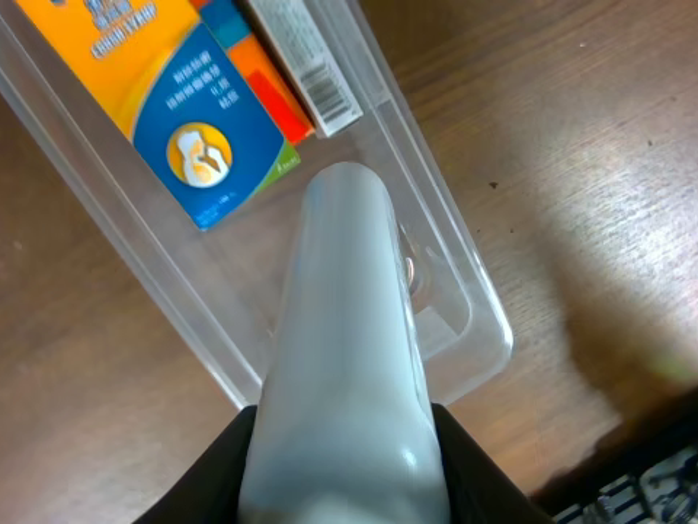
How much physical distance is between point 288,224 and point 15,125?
0.164 meters

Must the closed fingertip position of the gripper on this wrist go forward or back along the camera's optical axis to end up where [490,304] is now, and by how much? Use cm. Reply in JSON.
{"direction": "forward", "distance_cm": 13.6}

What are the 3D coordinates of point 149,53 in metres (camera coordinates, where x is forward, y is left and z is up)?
(0.192, 0.082, 0.085)

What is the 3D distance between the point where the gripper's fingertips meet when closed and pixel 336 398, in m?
0.026

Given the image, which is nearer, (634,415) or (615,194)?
(615,194)

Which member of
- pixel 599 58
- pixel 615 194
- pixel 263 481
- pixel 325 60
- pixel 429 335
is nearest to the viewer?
pixel 263 481

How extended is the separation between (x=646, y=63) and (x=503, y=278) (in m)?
0.170

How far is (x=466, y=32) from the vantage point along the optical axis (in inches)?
11.36

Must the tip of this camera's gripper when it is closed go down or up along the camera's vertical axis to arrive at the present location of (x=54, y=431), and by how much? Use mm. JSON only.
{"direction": "down", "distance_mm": 80}

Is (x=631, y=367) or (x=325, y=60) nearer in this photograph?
(x=325, y=60)

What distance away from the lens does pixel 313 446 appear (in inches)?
2.63

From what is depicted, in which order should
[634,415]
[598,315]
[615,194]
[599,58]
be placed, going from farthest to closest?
[634,415] → [598,315] → [615,194] → [599,58]

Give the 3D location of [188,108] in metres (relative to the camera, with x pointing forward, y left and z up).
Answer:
(0.200, 0.068, 0.065)

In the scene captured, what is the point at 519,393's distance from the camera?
362mm

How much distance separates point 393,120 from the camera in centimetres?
21.9

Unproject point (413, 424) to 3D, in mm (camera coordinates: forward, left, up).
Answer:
(73, -10, -25)

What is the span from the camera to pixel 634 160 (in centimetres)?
32.7

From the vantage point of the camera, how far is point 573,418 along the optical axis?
37.6 centimetres

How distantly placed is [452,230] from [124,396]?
24.2cm

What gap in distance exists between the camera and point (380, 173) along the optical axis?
30.2cm

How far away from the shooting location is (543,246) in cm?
33.3

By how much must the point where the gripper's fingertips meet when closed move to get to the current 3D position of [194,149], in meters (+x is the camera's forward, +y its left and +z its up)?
(0.109, 0.066, 0.083)

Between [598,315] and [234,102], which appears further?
[598,315]

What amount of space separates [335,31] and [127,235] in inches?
5.21

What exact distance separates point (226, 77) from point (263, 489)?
0.177 meters

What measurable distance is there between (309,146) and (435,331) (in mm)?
136

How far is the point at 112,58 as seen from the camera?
190mm
